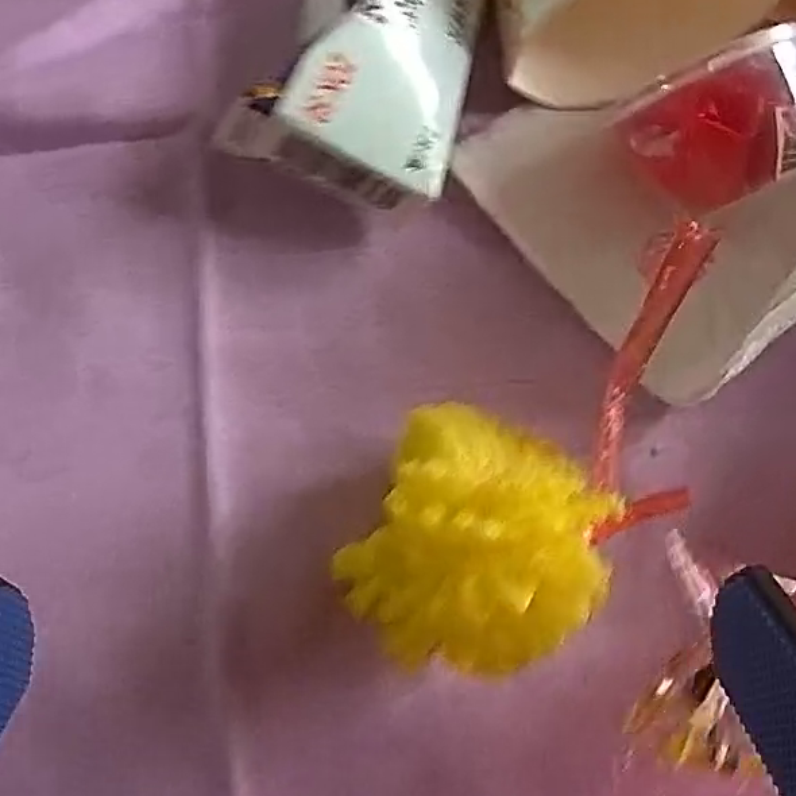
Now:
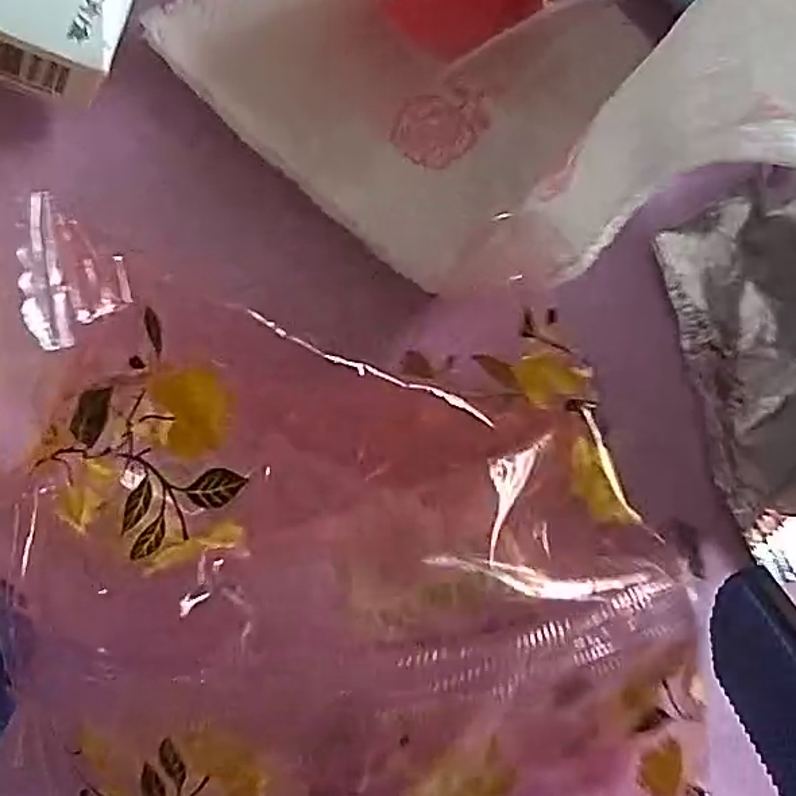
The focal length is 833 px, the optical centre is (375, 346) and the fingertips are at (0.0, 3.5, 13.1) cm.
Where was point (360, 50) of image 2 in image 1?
[616, 190]
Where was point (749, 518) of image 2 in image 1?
out of view
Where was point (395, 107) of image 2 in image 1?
[643, 239]
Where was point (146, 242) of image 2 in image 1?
[441, 340]
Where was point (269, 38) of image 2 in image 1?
[545, 175]
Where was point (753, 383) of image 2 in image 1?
out of view
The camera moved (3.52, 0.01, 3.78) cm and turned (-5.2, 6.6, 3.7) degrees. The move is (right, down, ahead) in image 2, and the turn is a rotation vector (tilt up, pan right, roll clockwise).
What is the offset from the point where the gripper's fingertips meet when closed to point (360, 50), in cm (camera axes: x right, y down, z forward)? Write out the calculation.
In image 1: (616, 190)
Lens distortion: too large to triangulate
Depth by eye ≈ 15.4 cm
Right of the camera ≈ -0.3 cm
Down from the camera ≈ -5.7 cm
From the fingertips = (right, down, depth) − fingertips = (-0.3, -5.7, 15.4) − (0.0, 3.5, 13.1) = (-0.3, -9.2, 2.3) cm
Would the fingertips close on that exact spot? no
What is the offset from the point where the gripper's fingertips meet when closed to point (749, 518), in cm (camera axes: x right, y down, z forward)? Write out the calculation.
In image 1: out of view, so can't triangulate
Depth by eye ≈ 14.3 cm
Right of the camera ≈ 7.0 cm
Down from the camera ≈ 3.2 cm
From the fingertips = (right, down, depth) − fingertips = (7.0, 3.2, 14.3) − (0.0, 3.5, 13.1) = (7.0, -0.3, 1.2) cm
Would the fingertips close on that exact spot? no
